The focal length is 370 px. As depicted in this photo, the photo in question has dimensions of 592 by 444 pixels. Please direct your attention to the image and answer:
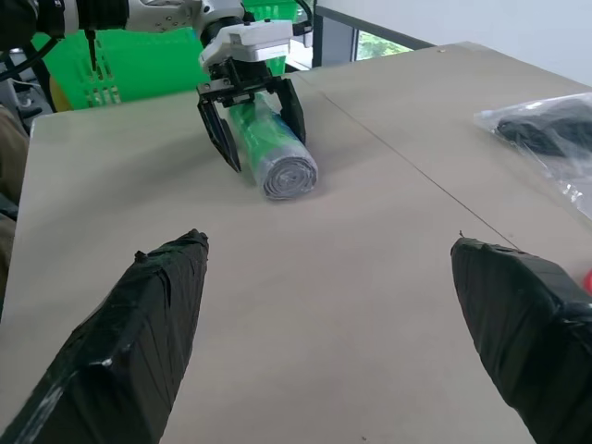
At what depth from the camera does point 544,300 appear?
0.064 metres

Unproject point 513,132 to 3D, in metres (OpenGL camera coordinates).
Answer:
(0.261, 0.105, -0.421)

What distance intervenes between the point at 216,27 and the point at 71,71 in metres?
0.286

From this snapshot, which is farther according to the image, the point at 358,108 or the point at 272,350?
the point at 358,108

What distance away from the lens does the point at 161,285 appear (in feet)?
0.230

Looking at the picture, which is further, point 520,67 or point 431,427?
point 520,67

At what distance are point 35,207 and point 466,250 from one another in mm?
408

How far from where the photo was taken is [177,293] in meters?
0.077

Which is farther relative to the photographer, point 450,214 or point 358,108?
point 358,108

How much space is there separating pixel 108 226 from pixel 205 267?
0.908 ft

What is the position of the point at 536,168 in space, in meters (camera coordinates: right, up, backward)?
(0.264, 0.058, -0.386)

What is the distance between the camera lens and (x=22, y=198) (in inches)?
14.83

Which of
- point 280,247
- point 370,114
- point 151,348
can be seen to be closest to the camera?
point 151,348

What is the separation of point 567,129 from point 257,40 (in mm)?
342

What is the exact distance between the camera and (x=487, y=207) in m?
0.341

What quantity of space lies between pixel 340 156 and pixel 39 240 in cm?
31.0

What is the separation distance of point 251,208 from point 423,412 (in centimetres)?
21.7

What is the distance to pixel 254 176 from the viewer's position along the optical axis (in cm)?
35.1

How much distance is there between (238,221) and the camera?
330 millimetres

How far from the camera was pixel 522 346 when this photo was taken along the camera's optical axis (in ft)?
0.224

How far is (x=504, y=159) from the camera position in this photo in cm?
40.2

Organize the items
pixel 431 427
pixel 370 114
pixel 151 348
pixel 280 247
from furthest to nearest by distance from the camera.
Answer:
pixel 370 114 > pixel 280 247 > pixel 431 427 > pixel 151 348

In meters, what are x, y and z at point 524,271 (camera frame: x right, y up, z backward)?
(0.046, -0.010, -0.071)
